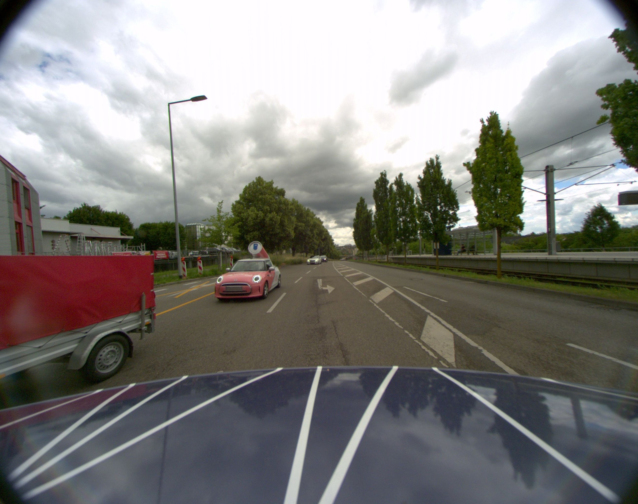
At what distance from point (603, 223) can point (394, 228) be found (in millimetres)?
22071

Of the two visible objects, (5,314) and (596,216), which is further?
(596,216)

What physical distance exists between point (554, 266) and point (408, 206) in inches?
424

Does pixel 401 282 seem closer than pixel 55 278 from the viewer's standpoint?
No

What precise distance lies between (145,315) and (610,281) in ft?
60.0

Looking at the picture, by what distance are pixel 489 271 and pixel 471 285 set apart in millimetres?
9238

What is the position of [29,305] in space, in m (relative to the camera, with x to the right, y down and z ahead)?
(-2.96, 0.52, 2.28)

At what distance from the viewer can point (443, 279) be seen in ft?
40.8

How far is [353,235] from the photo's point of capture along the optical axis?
43.1 meters

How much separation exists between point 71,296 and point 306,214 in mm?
41130

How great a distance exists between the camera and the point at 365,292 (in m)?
9.18

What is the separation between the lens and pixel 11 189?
14.1 metres

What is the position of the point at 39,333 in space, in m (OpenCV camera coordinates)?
(-2.94, 0.82, 2.34)

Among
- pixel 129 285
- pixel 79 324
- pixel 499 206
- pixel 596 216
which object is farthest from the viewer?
pixel 596 216

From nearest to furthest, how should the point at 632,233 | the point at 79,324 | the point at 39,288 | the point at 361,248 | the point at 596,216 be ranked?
1. the point at 39,288
2. the point at 79,324
3. the point at 596,216
4. the point at 361,248
5. the point at 632,233

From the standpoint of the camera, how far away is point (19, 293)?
7.28 ft

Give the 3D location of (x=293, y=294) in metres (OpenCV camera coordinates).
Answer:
(-1.09, 1.65, 9.22)

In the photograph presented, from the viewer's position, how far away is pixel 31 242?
1653cm

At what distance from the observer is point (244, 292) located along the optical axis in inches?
281

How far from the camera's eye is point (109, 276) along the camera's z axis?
313cm

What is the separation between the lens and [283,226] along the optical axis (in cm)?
2908

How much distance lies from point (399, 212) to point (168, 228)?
225 feet

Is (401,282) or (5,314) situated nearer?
(5,314)
